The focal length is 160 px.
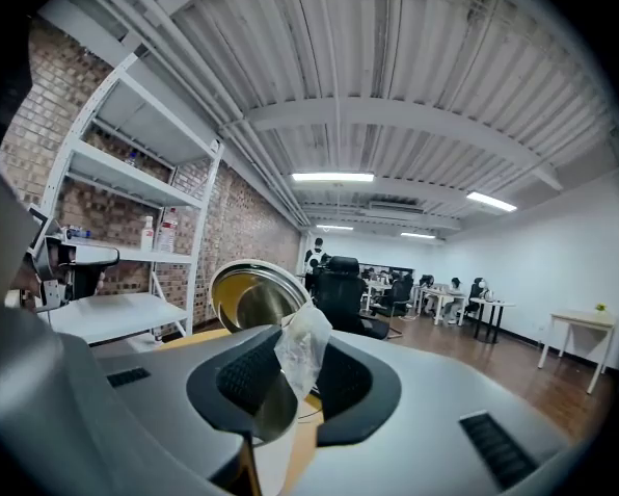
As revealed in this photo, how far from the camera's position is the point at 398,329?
2560mm

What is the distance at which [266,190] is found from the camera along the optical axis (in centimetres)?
312.7

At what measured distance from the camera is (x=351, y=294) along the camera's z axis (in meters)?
1.61

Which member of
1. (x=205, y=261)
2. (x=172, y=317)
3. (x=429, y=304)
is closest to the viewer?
(x=172, y=317)

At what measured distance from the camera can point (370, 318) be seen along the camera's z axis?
146.3 cm

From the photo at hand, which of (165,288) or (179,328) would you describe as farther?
(165,288)

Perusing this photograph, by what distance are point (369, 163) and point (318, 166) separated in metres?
0.93

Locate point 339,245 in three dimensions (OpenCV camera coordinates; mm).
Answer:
(923, -66, 4867)

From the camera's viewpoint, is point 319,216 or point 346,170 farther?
point 319,216

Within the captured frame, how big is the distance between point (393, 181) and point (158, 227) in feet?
11.85

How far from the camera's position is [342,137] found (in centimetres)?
201.4

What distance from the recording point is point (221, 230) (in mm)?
2011

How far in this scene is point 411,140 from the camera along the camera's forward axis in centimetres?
177.4

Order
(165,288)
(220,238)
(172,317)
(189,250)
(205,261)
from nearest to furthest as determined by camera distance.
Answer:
(172,317) < (165,288) < (189,250) < (205,261) < (220,238)

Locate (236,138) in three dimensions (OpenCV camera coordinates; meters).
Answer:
(-0.917, -1.410, 1.671)

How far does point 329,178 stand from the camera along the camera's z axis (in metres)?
2.13

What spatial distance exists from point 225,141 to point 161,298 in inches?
80.83

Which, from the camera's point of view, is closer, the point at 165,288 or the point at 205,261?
the point at 165,288

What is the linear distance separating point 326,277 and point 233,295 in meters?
1.59

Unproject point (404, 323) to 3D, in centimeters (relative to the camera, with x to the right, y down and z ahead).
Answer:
(202.6, 158.1, 287.1)

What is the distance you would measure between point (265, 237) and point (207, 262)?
5.526 feet

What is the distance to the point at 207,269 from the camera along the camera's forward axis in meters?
1.81

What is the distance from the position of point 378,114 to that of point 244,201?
2.24 meters
